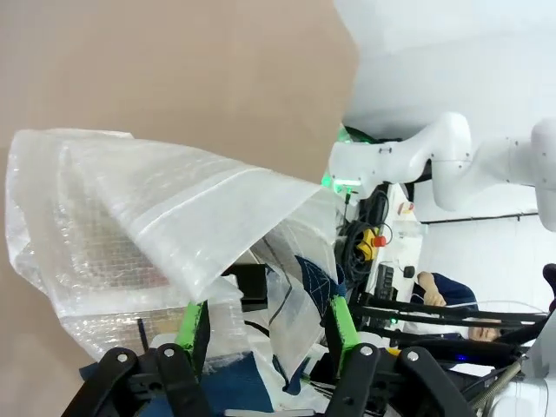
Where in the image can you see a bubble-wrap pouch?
[148, 234]

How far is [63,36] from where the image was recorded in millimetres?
230

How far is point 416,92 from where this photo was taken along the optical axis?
117.0 centimetres

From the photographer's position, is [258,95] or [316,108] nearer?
[258,95]

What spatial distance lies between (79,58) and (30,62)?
0.05m

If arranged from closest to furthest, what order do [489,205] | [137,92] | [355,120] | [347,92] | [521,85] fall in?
[137,92] < [347,92] < [521,85] < [355,120] < [489,205]

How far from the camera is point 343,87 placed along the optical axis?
64.3 centimetres

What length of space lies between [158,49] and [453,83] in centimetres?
117.8

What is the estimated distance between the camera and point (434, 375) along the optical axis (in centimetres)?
8.0

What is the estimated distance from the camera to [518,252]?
1559mm

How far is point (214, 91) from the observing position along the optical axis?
0.38 metres

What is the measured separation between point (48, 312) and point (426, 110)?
1463mm

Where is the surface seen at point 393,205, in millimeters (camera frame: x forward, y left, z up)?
(1020, -414, 31)

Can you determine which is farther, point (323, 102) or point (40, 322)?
point (323, 102)

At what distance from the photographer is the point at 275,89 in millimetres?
473

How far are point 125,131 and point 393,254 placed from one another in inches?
37.63

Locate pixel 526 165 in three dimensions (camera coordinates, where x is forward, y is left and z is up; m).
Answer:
(0.487, -0.519, 0.100)

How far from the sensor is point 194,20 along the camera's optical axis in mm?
347
